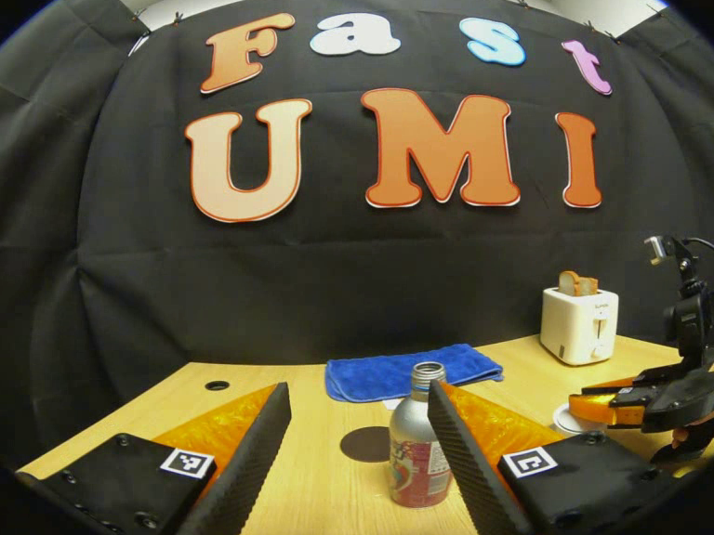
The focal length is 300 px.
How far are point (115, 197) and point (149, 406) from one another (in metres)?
0.518

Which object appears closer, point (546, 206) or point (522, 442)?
point (522, 442)

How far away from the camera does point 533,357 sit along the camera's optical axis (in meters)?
0.570

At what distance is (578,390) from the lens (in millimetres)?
374

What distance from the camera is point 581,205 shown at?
25.33 inches

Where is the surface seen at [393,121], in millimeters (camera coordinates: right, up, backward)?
(80, 361, -572)

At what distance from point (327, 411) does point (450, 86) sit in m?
0.838

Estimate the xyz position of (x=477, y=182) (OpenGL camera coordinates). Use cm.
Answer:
(27.0, 21.5, -60.3)

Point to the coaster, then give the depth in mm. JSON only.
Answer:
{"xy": [366, 444], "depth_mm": 341}

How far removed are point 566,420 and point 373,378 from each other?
0.364 m

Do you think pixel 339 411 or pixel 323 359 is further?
pixel 323 359

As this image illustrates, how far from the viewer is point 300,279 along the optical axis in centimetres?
60.6

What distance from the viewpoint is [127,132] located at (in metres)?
0.508

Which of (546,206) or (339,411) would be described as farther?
(546,206)

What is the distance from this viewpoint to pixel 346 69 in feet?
1.883

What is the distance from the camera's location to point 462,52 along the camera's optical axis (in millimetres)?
562

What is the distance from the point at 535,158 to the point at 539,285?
14.77 inches

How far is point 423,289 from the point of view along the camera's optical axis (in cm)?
63.8
